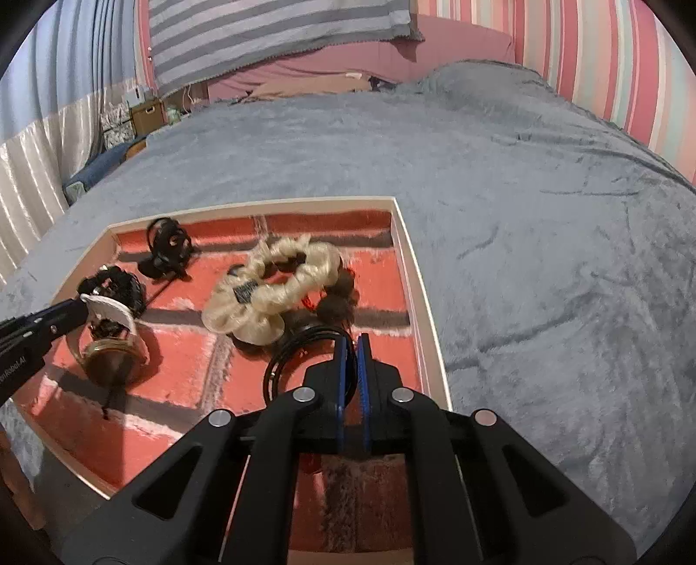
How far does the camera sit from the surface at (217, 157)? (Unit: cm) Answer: 44.5 cm
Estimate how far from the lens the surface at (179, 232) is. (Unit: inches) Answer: 7.8 in
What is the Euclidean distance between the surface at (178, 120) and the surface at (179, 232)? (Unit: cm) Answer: 189.3 cm
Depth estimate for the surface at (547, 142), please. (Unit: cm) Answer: 38.3 cm
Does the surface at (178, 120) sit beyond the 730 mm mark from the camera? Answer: Yes
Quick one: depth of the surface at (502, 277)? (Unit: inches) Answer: 7.5 in
